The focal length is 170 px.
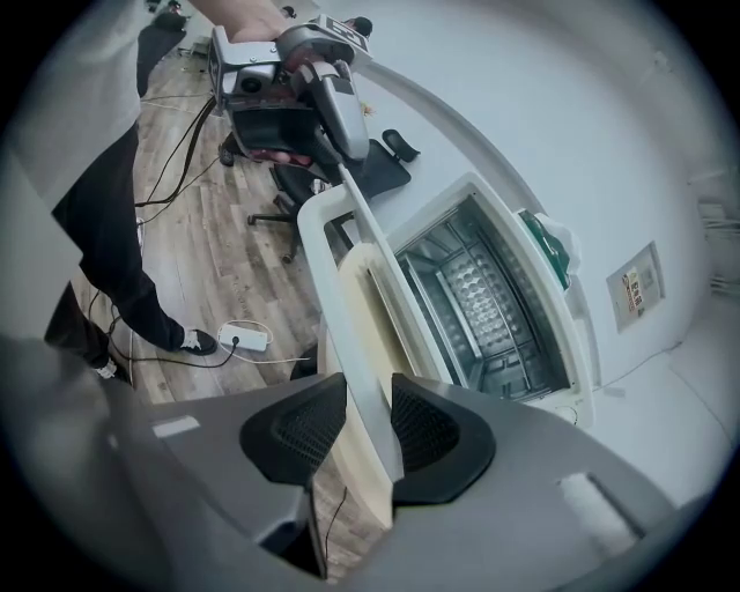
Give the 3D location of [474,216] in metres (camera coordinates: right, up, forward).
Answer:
(0.167, 0.117, 0.245)

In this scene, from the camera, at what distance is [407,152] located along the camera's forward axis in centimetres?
111.5

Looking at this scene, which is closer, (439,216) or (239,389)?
(439,216)

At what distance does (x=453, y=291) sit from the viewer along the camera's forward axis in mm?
441

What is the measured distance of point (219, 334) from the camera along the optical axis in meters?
0.645

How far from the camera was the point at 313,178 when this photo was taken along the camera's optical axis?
1.048m

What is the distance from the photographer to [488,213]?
0.681ft

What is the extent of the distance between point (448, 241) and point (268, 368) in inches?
35.81

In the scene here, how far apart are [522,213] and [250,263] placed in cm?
121.4

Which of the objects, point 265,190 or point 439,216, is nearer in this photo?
point 439,216

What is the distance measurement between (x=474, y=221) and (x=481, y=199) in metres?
0.050

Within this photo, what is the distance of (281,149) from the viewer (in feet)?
0.398

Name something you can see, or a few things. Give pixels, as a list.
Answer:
- white door handle (354, 230)

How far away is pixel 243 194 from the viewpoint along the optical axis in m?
1.091

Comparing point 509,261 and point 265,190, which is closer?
point 509,261

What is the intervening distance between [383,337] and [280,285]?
928 millimetres

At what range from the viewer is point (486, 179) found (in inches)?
37.27

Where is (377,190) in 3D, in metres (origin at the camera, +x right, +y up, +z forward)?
(0.053, 0.749, 1.212)
